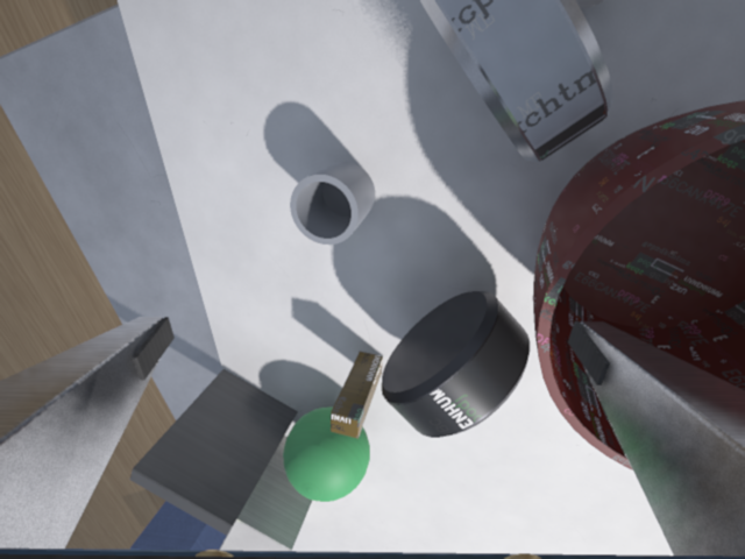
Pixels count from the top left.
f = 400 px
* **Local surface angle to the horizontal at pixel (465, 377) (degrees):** 26 deg
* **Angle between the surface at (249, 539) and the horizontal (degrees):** 0 deg
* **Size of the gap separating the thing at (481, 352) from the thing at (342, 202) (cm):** 7.4 centimeters
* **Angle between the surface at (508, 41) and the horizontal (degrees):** 6 deg
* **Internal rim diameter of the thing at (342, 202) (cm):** 3.1 centimeters
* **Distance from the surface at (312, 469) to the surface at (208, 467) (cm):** 7.2 centimeters
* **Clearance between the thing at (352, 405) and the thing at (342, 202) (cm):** 10.0 centimeters
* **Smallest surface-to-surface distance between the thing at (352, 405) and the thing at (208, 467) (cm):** 8.1 centimeters
